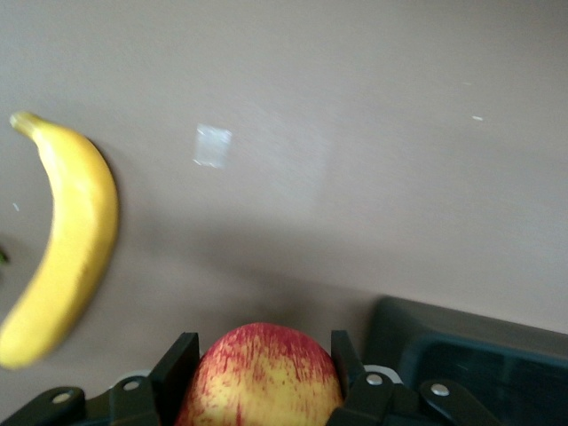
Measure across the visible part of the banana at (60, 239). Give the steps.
Physical size ≈ 16.4 cm
Edges: (56, 346), (66, 127)
Size in the image = √((66 - 56)² + (346 - 127)²) = 219 px
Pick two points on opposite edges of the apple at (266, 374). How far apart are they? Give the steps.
Physical size ≈ 5.3 cm
Edges: (194, 374), (335, 374)
Size in the image = 335 - 194 = 141 px
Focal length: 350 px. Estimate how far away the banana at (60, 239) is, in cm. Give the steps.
Distance = focal length · physical size / size in the image = 350 · 16.4 / 219 = 26.2 cm
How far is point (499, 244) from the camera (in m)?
0.29
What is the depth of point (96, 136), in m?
0.27
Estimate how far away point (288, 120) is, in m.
0.27
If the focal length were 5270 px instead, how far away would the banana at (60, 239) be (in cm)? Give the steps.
Distance = focal length · physical size / size in the image = 5270 · 16.4 / 219 = 394.6 cm
